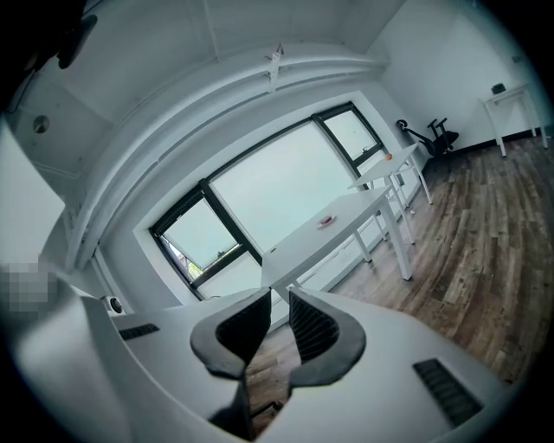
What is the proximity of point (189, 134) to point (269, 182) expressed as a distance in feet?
3.054

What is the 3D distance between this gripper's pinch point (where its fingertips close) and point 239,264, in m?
1.453

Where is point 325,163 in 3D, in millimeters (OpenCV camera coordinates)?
(613, -741, 1571)

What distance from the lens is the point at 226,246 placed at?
4.495ft

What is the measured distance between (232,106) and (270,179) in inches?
33.75

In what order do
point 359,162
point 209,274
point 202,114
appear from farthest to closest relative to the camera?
1. point 359,162
2. point 209,274
3. point 202,114

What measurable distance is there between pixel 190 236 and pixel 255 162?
1.113 metres

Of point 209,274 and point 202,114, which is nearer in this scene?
point 202,114

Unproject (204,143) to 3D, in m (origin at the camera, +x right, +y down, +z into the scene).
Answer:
(-0.518, -0.544, 0.766)

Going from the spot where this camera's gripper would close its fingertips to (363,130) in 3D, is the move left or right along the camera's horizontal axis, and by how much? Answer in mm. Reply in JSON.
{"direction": "right", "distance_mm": 1402}

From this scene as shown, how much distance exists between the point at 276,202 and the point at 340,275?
116.3 cm

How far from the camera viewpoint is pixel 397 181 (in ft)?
3.649

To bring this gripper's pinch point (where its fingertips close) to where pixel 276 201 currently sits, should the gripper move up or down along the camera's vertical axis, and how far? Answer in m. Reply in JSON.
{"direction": "up", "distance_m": 0.279}

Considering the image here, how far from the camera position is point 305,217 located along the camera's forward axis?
1.552 meters

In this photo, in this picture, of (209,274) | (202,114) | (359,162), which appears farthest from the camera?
(359,162)

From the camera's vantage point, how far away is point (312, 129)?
59.67 inches

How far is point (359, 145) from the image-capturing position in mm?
1675

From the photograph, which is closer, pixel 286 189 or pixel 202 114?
pixel 202 114

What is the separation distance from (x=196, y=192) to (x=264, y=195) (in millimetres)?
723

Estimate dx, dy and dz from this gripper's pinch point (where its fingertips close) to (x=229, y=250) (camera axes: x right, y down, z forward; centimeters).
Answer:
(-53.1, 27.4, 126.5)

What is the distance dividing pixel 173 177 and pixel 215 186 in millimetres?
573

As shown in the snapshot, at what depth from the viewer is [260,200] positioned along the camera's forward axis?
1451mm

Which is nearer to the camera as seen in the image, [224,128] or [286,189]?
[224,128]

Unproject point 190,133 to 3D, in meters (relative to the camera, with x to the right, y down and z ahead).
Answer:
(-0.597, -0.593, 0.693)

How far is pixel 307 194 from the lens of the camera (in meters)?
1.545

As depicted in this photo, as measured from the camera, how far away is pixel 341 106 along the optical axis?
4.661 feet

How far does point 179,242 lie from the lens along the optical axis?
1243 millimetres
